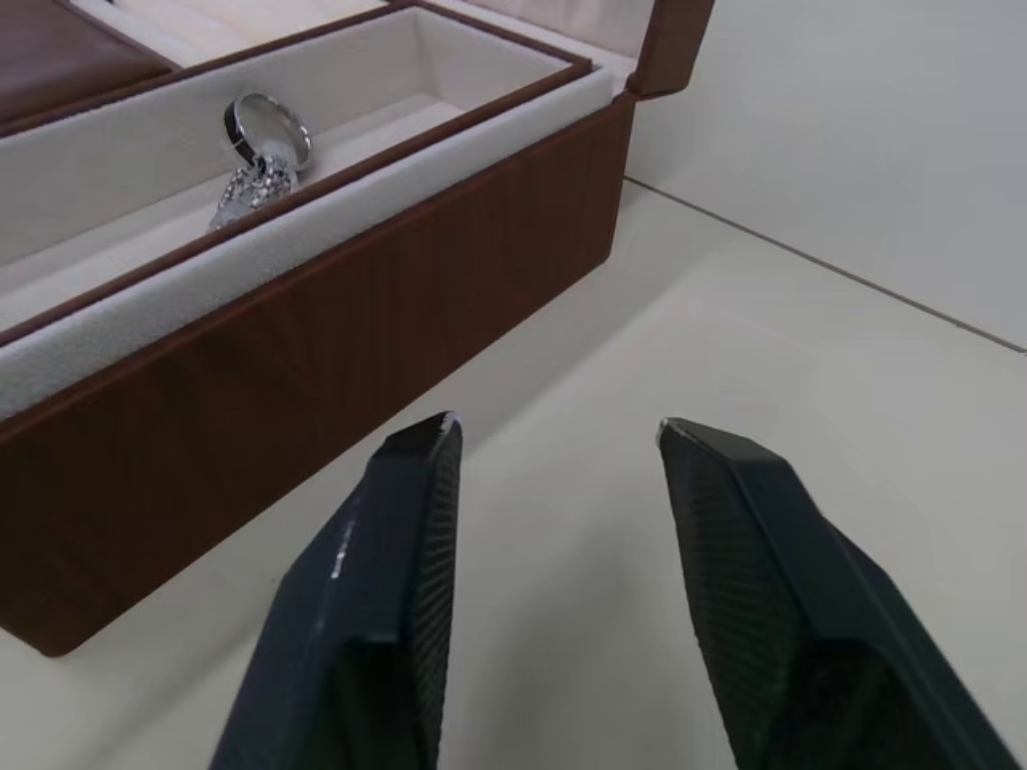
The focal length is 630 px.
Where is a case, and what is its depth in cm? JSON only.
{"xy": [186, 369], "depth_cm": 9.9}
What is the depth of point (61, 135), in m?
0.13
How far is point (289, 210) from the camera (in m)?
0.11
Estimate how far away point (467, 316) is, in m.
0.15
